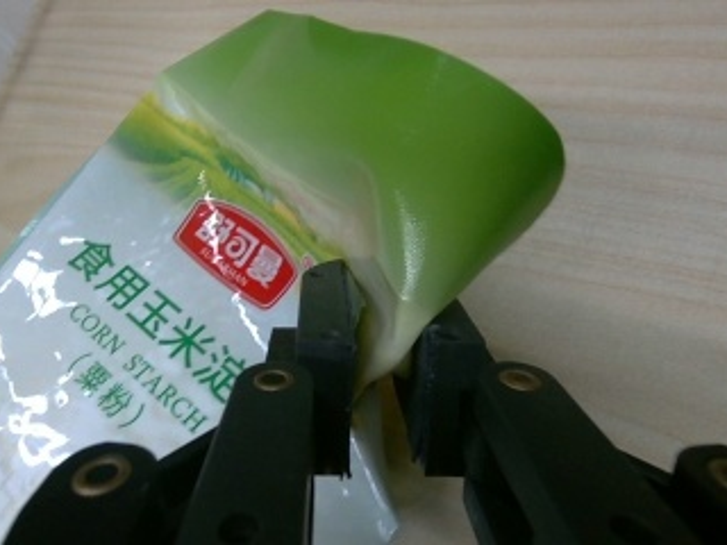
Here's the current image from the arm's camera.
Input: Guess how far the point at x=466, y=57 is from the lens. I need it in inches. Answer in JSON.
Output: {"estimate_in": 5.9}
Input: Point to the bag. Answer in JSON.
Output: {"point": [185, 282]}
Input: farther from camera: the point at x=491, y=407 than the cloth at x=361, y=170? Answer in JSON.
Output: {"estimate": null}
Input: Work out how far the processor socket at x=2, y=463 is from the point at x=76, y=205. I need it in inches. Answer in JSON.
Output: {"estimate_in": null}
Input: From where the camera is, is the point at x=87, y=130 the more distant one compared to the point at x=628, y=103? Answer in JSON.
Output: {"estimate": true}
